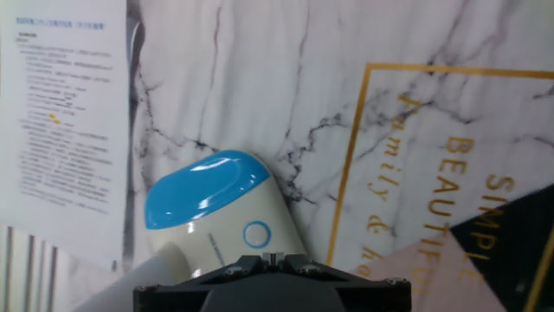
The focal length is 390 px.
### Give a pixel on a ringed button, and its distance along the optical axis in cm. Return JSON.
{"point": [256, 234], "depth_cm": 36.5}

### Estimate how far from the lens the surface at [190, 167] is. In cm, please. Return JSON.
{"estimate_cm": 39.0}

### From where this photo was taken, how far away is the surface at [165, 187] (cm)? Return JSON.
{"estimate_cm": 39.9}

